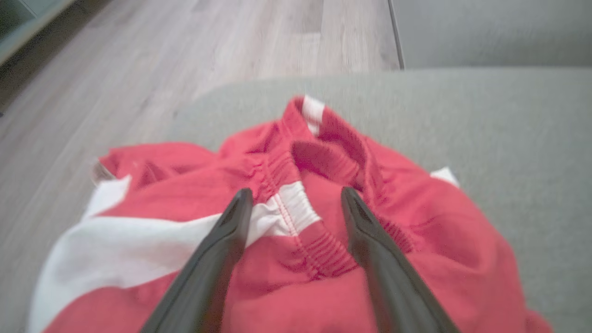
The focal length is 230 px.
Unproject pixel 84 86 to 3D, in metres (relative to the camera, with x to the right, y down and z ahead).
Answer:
(-1.047, -0.448, 1.071)

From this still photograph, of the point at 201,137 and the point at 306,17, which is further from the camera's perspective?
the point at 306,17

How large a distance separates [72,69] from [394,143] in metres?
1.743

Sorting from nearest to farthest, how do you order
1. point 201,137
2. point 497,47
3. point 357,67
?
point 201,137
point 497,47
point 357,67

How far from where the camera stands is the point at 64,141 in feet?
2.885

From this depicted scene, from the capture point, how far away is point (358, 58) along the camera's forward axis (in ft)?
2.962

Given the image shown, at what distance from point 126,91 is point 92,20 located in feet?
3.720

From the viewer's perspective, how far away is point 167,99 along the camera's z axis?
0.921 metres

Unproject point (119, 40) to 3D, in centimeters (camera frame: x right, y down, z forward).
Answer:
(-104.0, -80.8, 127.7)

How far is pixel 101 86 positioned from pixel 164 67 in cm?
32.8

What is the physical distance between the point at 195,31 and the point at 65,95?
72.4 centimetres

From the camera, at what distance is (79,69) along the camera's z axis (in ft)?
3.851

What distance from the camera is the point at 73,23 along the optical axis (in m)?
1.550

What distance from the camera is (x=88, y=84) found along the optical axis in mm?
1075

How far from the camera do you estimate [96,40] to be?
1.325 meters

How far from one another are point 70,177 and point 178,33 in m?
0.913

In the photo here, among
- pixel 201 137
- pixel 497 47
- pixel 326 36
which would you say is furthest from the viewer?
pixel 326 36

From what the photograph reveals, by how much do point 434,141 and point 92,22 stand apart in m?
2.281

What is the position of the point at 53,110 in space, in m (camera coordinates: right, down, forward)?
(-1.144, -0.313, 1.007)

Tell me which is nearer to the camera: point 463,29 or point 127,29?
point 463,29

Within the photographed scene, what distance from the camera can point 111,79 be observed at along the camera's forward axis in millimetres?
1064

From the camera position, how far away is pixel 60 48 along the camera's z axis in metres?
1.354
